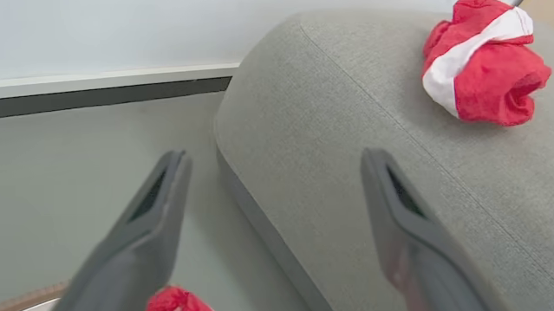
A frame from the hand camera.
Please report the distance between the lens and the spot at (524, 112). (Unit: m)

0.441 m

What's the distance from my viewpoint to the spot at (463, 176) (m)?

0.427 m

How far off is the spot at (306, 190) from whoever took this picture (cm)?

51.7 cm

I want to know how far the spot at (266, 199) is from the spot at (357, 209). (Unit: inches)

5.9 in

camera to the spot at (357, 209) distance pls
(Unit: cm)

46.9 cm

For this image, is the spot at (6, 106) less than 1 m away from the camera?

Yep

